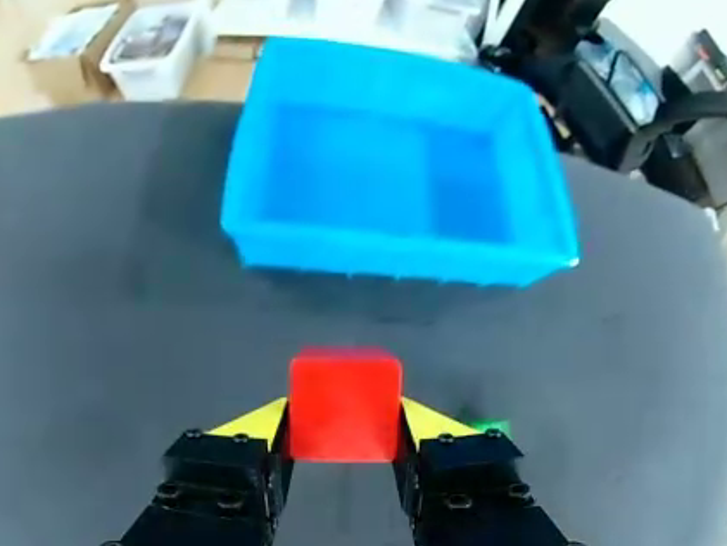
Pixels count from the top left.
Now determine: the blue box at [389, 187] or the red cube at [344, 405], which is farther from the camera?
The blue box is farther.
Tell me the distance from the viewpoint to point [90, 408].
The camera is 18.3 cm from point [90, 408].
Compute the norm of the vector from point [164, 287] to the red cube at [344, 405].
approx 18.0 cm
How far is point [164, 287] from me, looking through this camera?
Point [164, 287] sits about 22.4 cm away.
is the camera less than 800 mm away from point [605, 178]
Yes
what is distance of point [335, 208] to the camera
Around 27.1 cm.
